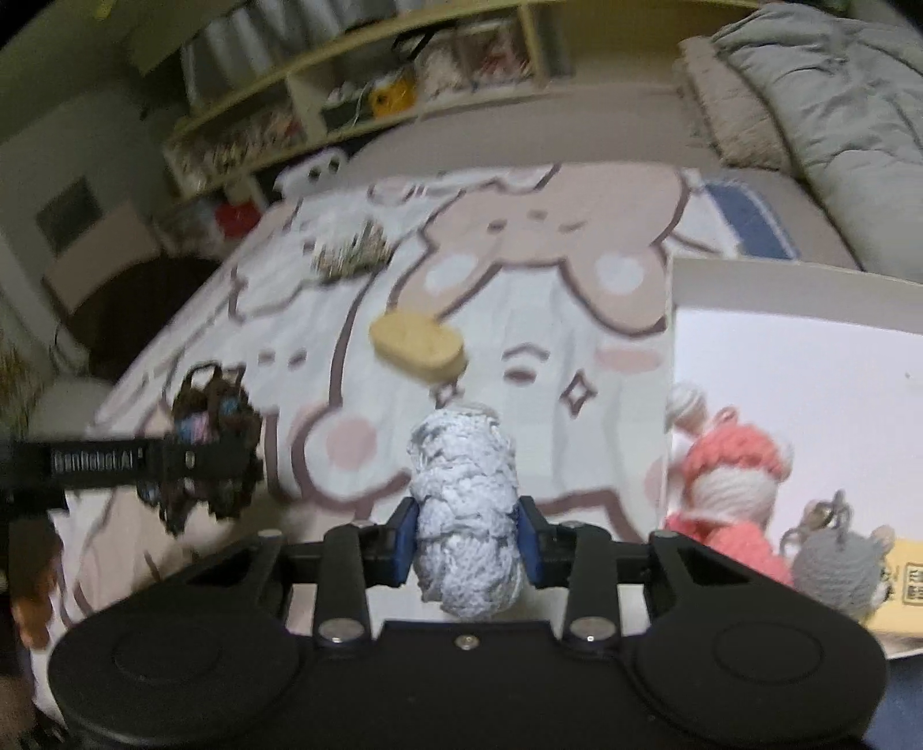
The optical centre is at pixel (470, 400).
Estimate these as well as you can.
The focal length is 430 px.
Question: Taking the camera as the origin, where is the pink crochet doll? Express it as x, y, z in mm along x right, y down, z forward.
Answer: (123, 40, 173)

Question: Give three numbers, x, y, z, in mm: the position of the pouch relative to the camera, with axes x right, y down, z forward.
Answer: (-136, 8, 198)

